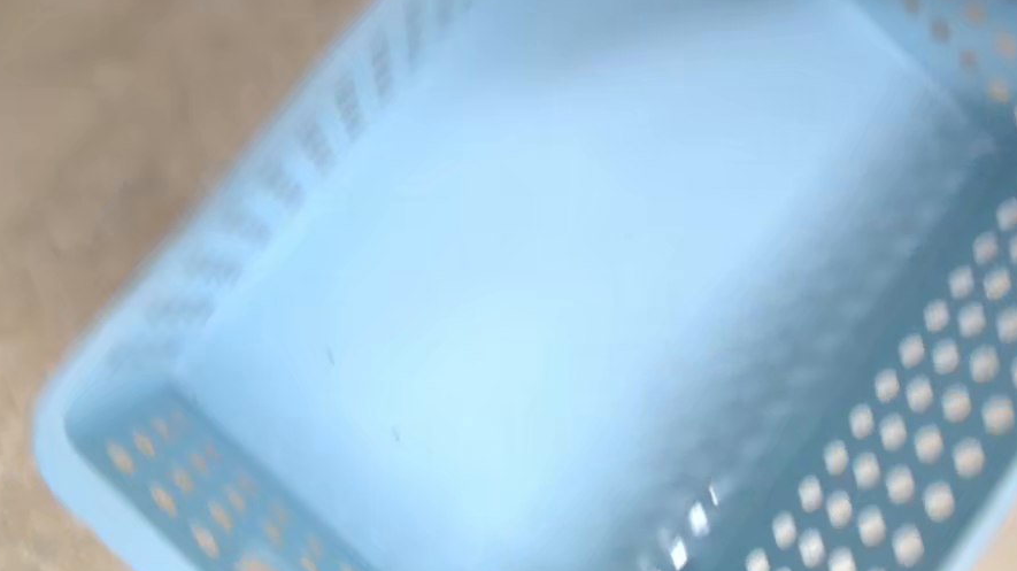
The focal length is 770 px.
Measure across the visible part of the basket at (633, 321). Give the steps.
Real size ≈ 21.2 cm
Edge pixels: (360, 17), (982, 544)
Size in the image = √((982 − 360)² + (544 − 17)²) = 815 px
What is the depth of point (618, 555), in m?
0.27
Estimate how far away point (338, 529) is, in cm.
26.6
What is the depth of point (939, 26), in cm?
27.4
